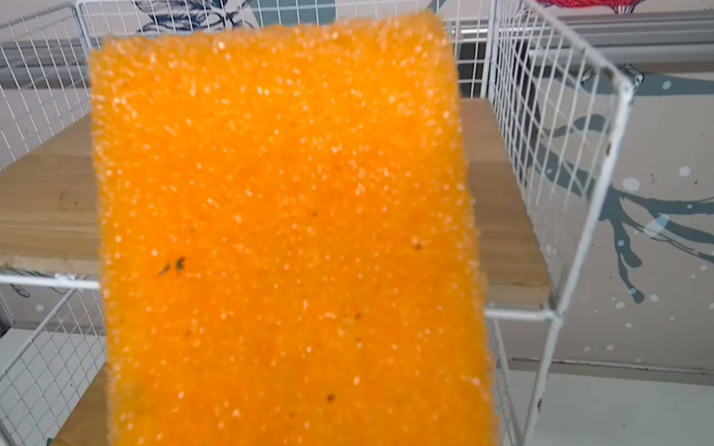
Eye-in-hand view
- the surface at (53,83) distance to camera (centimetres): 57
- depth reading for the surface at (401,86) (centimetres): 9
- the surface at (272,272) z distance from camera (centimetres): 8
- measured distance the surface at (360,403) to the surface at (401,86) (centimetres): 5
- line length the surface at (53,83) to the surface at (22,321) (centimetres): 44
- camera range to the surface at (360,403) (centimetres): 8
